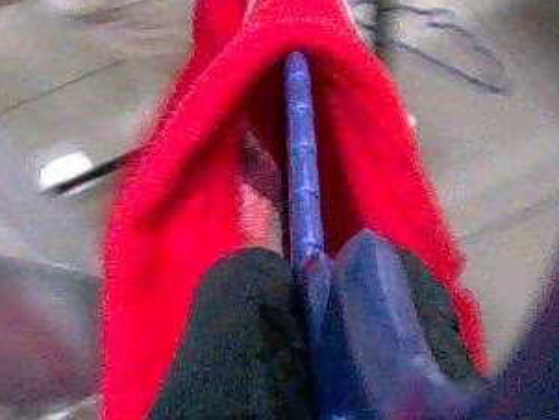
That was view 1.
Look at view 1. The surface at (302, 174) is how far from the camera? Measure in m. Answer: 0.113 metres
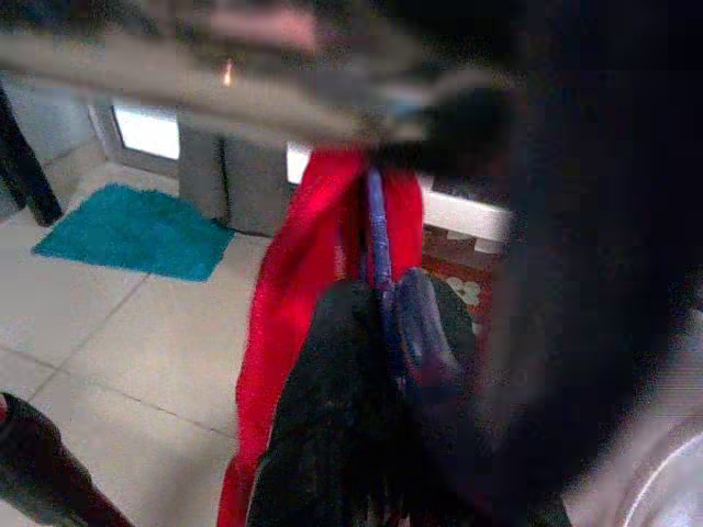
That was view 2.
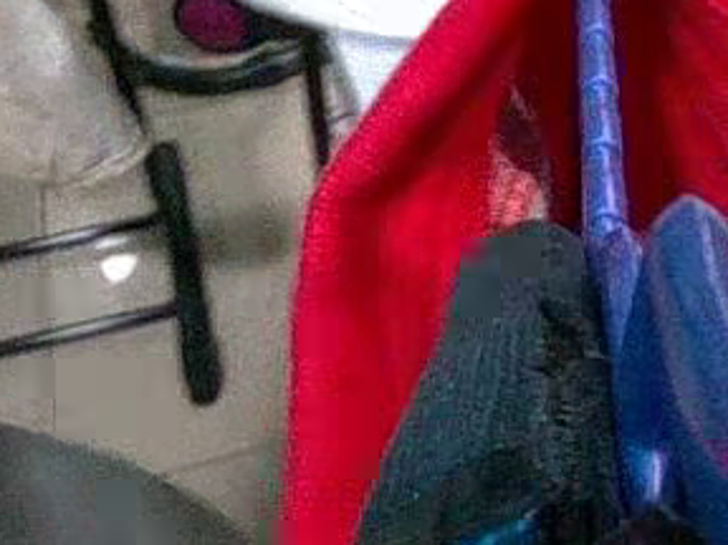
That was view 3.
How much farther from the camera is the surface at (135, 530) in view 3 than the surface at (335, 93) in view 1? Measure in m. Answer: 0.373 metres
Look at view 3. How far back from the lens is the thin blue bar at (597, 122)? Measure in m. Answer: 0.112 metres
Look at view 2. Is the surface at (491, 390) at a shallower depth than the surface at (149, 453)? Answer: yes
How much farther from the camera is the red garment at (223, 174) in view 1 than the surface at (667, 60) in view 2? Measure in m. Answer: 0.051 metres
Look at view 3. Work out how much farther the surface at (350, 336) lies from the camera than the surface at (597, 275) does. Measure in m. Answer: 0.058 metres
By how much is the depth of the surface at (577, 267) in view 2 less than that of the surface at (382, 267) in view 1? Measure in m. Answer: 0.022 metres
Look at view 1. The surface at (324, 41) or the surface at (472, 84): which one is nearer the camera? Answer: the surface at (324, 41)
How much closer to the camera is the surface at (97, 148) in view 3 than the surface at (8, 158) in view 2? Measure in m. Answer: 0.190 metres
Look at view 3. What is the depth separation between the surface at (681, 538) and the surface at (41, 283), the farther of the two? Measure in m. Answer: 1.190 metres
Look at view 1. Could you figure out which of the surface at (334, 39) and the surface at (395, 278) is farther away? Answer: the surface at (334, 39)
